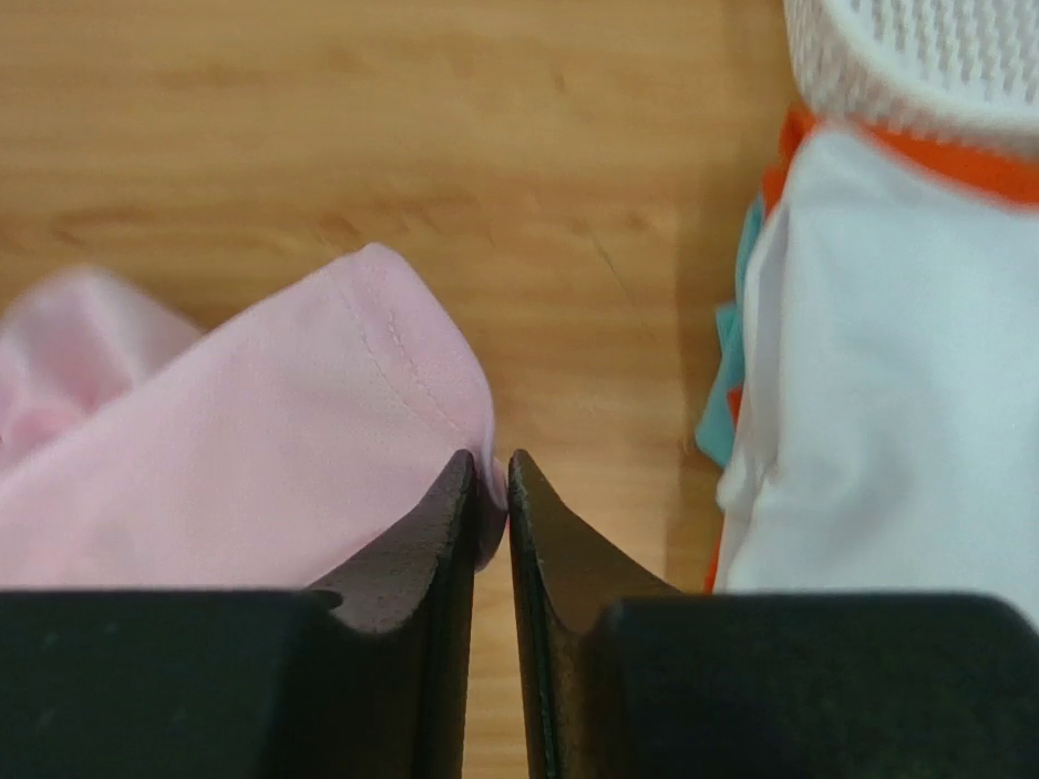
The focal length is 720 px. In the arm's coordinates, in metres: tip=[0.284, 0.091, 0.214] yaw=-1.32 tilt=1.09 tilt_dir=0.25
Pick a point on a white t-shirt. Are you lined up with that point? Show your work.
White t-shirt: at (998, 364)
Going straight down, the gripper lands at: (500, 497)
Gap right in the image ~ 0.177 m
Gap up in the image ~ 0.041 m
Image right, in the arm's axes = (cos(yaw), sin(yaw)) = (cos(-1.32), sin(-1.32)) = (0.248, -0.969)
Image up, in the arm's axes = (-sin(yaw), cos(yaw)) = (0.969, 0.248)
Move = gap right * image right + gap up * image up = 0.177 * (0.248, -0.969) + 0.041 * (0.969, 0.248) = (0.084, -0.161) m
Target = tip + move = (0.284, 0.091) + (0.084, -0.161) = (0.368, -0.070) m
Distance to move = sqrt(0.084**2 + (-0.161)**2) = 0.182 m
Lined up (within 0.02 m)? 0.182 >= 0.02, so no
